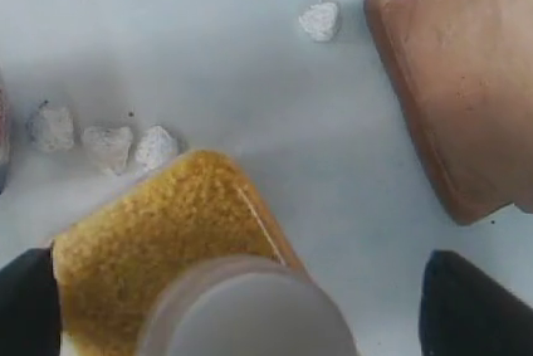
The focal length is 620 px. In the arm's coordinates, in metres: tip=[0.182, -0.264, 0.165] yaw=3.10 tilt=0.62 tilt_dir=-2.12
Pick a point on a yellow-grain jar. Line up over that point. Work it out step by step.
Yellow-grain jar: at (213, 233)
Where the gripper would land: (244, 294)
Gap right in the image ≈ -0.003 m
Gap up in the image ≈ 0.011 m
Image right, in the arm's axes = (cos(yaw), sin(yaw)) = (cos(3.10), sin(3.10)) = (-0.999, 0.042)
Image up, in the arm's axes = (-sin(yaw), cos(yaw)) = (-0.042, -0.999)
Move = gap right · image right + gap up · image up = -0.003 · (-0.999, 0.042) + 0.011 · (-0.042, -0.999) = (0.003, -0.011) m
Goal = tip + move = (0.182, -0.264) + (0.003, -0.011) = (0.185, -0.275) m
Distance to move = √(0.003² + (-0.011)²) = 0.011 m
Lined up before the move (within 0.02 m)? 0.011 < 0.02, so yes
